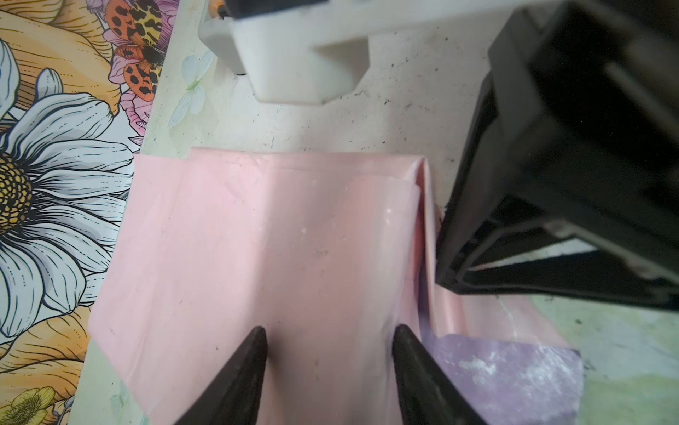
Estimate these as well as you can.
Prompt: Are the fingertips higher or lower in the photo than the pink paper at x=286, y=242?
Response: lower

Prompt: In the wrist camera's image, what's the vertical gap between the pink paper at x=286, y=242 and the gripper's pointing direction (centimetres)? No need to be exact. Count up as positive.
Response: +3

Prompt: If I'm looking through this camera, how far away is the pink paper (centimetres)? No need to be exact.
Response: 10

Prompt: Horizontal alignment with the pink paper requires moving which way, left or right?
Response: left

